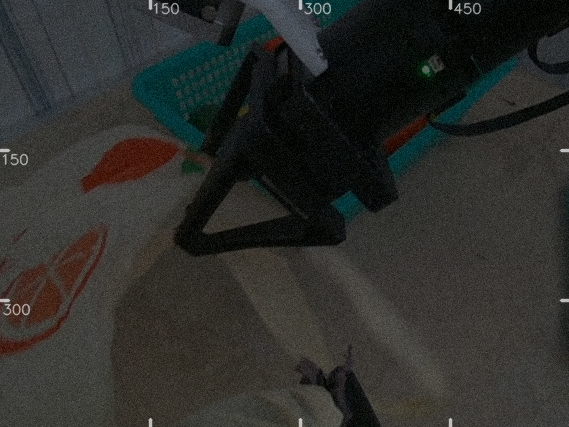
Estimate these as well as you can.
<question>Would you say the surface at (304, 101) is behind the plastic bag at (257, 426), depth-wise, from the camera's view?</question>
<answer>yes</answer>
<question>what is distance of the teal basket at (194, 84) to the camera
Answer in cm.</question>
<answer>approx. 54 cm</answer>
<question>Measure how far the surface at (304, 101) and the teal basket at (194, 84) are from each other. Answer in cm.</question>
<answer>approx. 39 cm</answer>
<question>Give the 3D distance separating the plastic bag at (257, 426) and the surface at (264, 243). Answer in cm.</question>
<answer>approx. 15 cm</answer>
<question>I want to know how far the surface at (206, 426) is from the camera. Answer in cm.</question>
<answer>approx. 8 cm</answer>
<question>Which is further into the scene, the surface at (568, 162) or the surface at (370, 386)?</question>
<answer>the surface at (568, 162)</answer>
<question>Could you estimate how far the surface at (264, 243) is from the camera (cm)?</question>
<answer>approx. 22 cm</answer>
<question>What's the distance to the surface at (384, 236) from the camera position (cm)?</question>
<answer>approx. 49 cm</answer>
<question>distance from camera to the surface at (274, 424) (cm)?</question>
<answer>approx. 7 cm</answer>
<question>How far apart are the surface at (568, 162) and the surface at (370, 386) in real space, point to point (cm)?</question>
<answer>approx. 39 cm</answer>
